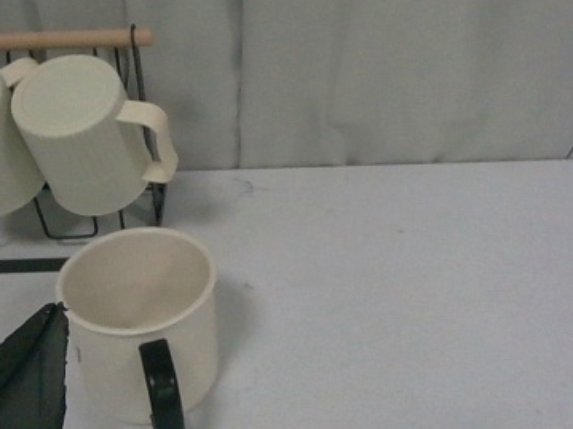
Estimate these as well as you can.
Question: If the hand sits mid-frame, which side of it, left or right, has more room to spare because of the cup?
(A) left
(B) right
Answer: B

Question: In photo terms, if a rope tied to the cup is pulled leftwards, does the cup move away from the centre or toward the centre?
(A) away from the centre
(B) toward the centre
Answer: A

